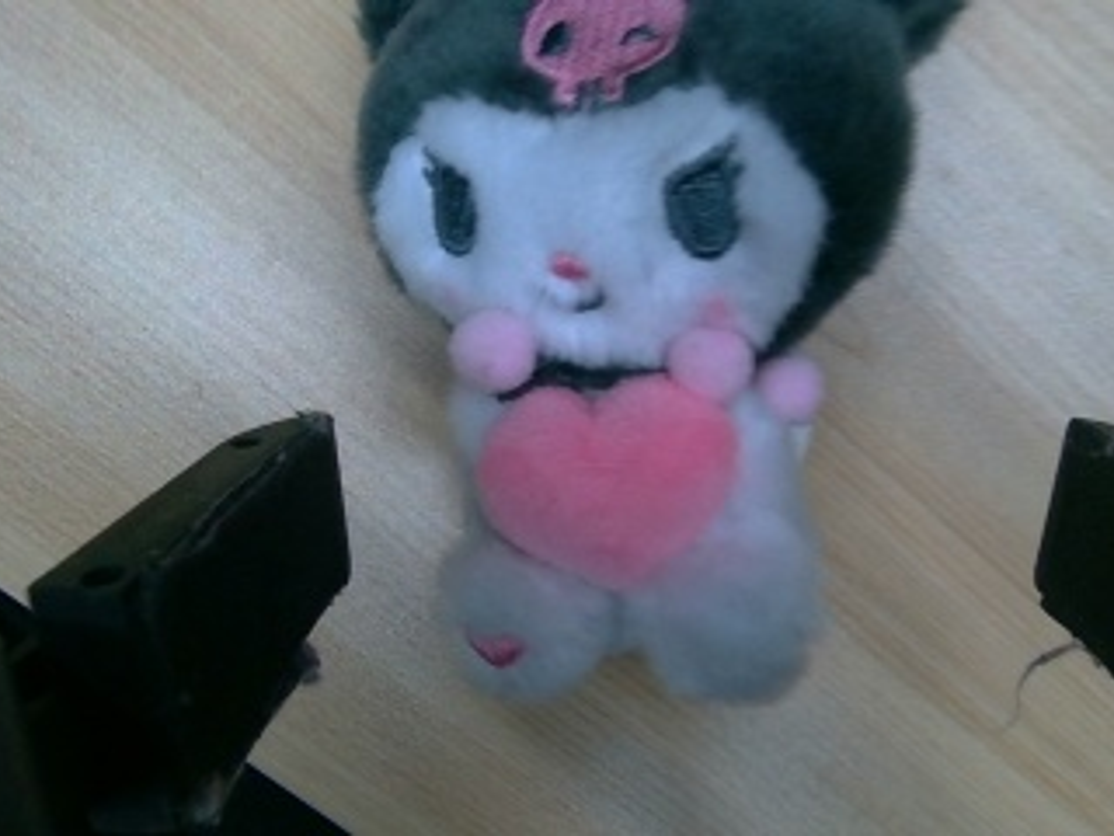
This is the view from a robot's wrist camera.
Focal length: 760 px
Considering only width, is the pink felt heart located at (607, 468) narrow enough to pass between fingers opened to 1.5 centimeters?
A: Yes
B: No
B
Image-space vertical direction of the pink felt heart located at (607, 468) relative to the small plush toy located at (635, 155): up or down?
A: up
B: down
B
